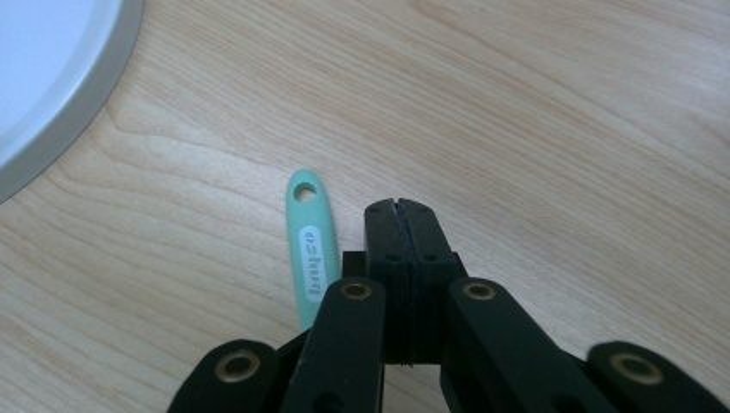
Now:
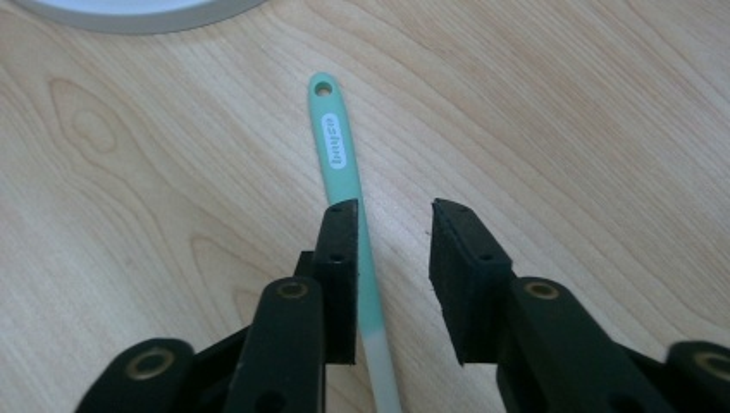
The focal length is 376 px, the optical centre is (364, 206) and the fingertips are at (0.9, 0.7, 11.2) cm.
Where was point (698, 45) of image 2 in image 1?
[569, 64]
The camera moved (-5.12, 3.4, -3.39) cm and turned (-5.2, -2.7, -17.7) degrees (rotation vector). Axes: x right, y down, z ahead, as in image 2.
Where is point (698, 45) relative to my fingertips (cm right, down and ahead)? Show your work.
In image 1: (569, 64)
Lens distortion: small
With the camera's turn undone = (569, 64) rotated by (5.2, 2.7, 17.7) degrees = (641, 97)
Disparity in x = 641 − 698 = -57 px
Pixels from centre = 641 − 364 = 277 px
Depth = (focal length × move right − pixels from centre × move ahead) ÷ disparity = (376 × (-5.12) − 277 × (-3.39)) ÷ (-57) = (-1925.12 − (-939.03)) ÷ (-57) = -986.09 ÷ (-57) = 17.3 cm
Right of the camera ≈ 15.5 cm
Down from the camera ≈ -7.5 cm
Offset = (right, down, depth) − fingertips = (15.5, -7.5, 17.3) − (0.9, 0.7, 11.2) = (14.6, -8.2, 6.1) cm
Is that point where the fingertips would close? no
